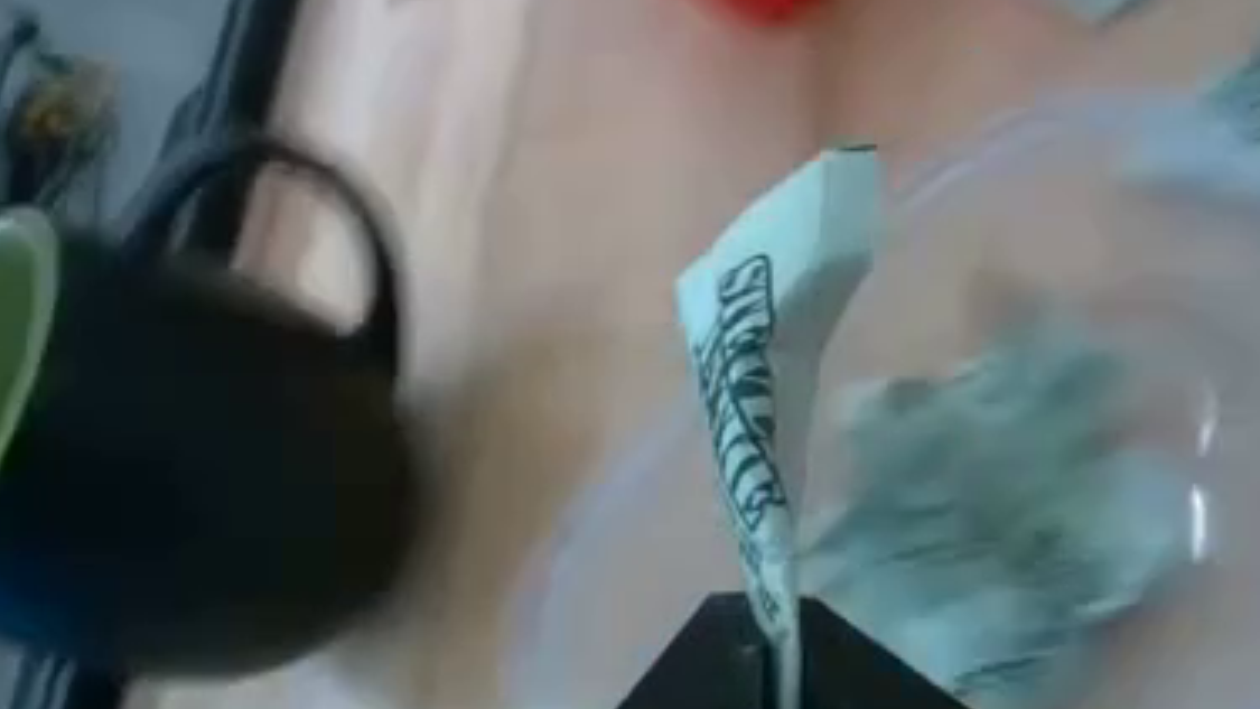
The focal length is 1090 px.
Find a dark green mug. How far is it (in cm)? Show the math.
Location: (132, 492)
Endpoints: (105, 239), (143, 671)
Span in the image = sqrt((143 - 105)**2 + (671 - 239)**2) = 434 px
Real span ~ 9.5 cm
Distance from the camera = focal length * real span / span in the image = 1090 * 9.5 / 434 = 23.9 cm
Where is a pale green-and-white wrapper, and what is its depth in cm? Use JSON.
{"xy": [781, 327], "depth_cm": 10.2}
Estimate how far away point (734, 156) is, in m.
0.262
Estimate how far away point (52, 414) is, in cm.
20.8
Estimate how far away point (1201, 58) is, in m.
0.201
